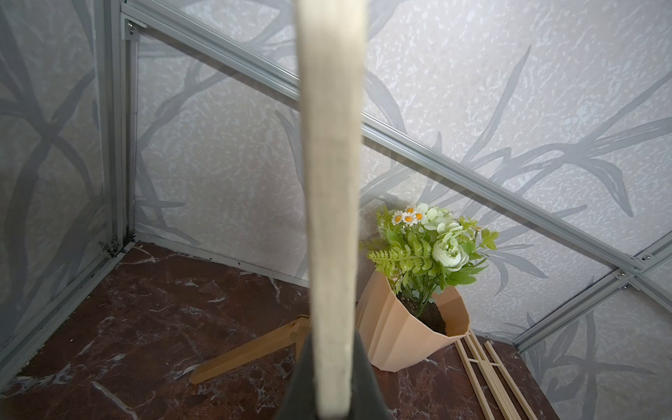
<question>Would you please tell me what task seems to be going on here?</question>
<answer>The gripper seems to be holding or moving a pale wooden stick, though the exact goal isn't clear.</answer>
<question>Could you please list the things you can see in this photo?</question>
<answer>I can see a pot of flowers and greenery, some wooden pieces, metal framing, patterned wall panels, a dark reddish marbled surface, and a pale stick held up close to the camera.</answer>
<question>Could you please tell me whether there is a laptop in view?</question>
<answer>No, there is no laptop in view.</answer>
<question>Tell me whether the pot at <399, 338> is closer to the camera than pixel <288, 60>.</question>
<answer>No</answer>
<question>how far the pot at <399, 338> from pixel <123, 391>
Report lengths in mm.</question>
<answer>415 mm</answer>
